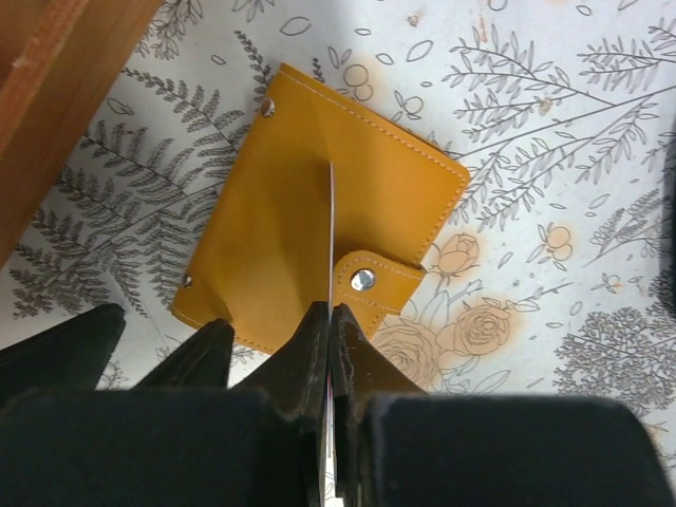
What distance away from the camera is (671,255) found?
7.97 inches

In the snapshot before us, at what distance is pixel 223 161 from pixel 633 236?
0.580 feet

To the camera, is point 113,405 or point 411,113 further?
point 411,113

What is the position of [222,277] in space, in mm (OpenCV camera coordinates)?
(-44, 9, 175)

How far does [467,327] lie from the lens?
0.681 ft

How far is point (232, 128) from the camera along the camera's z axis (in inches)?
6.65

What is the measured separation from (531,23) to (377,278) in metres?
0.109

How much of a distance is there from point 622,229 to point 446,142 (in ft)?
0.296

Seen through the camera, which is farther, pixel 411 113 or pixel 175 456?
pixel 411 113

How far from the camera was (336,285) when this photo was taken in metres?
0.173

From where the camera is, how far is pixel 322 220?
16.7cm

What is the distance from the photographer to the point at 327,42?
0.162m

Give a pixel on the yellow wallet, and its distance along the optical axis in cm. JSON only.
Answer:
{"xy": [273, 222], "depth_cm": 16.7}

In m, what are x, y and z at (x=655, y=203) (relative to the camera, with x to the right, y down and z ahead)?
(0.136, -0.021, 0.195)

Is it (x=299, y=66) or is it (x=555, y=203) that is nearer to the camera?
(x=299, y=66)

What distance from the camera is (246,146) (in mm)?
163

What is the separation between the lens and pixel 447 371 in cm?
21.5

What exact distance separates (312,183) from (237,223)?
1.25 inches

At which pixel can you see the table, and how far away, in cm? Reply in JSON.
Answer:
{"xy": [537, 127], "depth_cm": 17.9}
